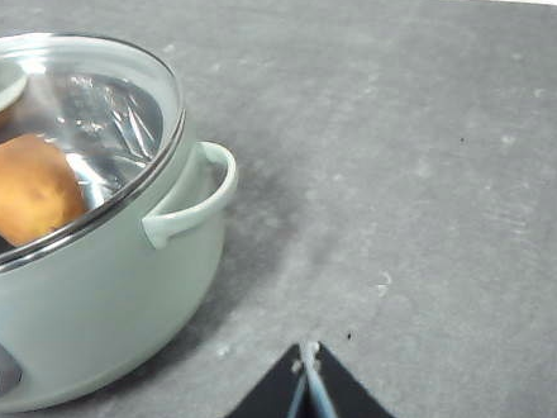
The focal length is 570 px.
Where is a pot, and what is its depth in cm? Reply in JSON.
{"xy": [6, 328], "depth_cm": 29.0}
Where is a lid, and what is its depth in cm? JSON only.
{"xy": [93, 96], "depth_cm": 42.0}
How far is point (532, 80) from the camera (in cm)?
57.3
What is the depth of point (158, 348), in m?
0.367
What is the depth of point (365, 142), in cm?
53.1
